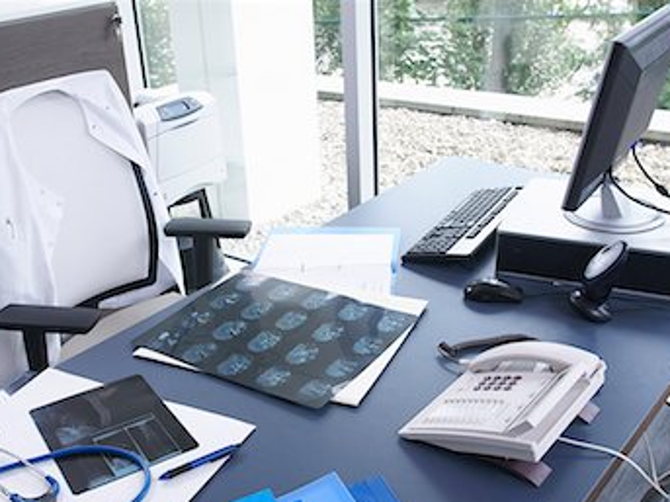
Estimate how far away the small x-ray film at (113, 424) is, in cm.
113.5
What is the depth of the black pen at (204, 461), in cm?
105.2
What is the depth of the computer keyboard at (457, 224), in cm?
164.9
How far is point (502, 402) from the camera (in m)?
1.060
